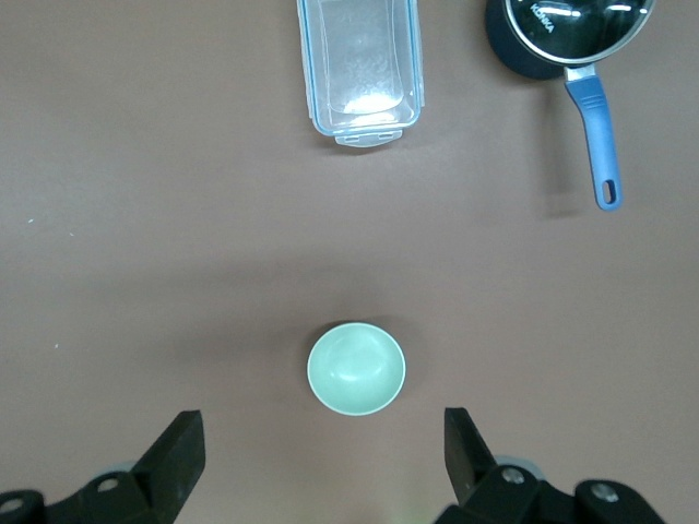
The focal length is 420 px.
Tell me how wide the green bowl is.
(A) 13.8cm
(B) 26.1cm
A
